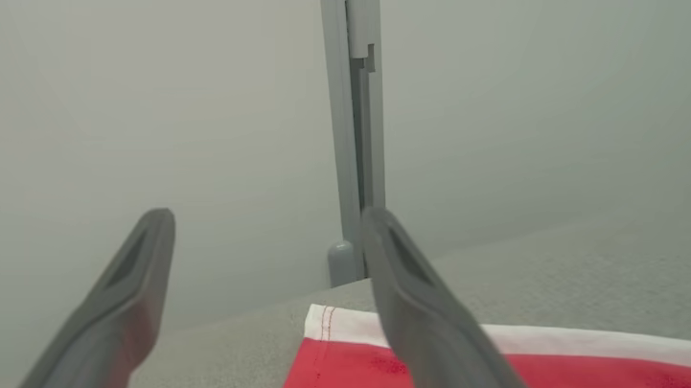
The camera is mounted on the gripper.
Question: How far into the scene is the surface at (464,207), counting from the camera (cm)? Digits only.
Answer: 72.1

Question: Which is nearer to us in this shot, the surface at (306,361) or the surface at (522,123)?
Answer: surface at (306,361)

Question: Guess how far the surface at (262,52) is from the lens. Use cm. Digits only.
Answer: 51.7

